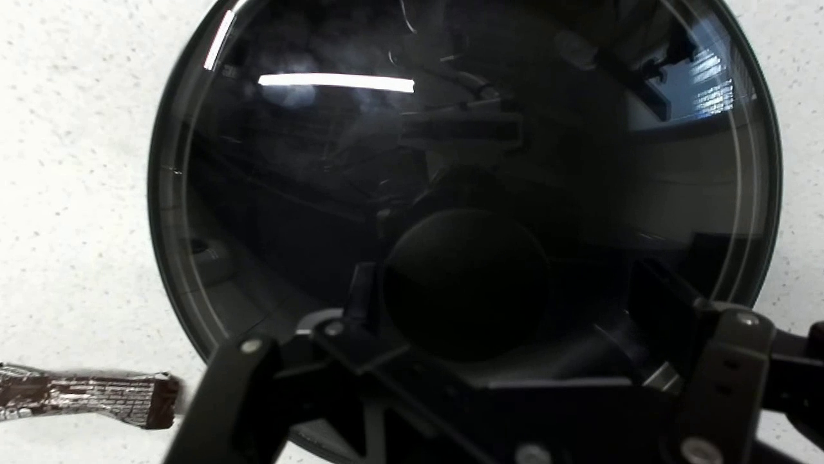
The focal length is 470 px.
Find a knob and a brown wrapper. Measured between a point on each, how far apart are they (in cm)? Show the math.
Knob: pixel (466, 284), depth ≈ 14.9 cm
Brown wrapper: pixel (90, 394), depth ≈ 28.8 cm
Difference in the image plane ≈ 23.2 cm
Depth difference = 28.8 − 14.9 = 13.9 cm
Straight-line distance = √(difference in the image plane² + depth difference²) = √(23.2² + 13.9²) = 27.0 cm
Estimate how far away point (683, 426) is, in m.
0.075
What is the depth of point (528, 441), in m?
0.072
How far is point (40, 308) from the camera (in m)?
0.300
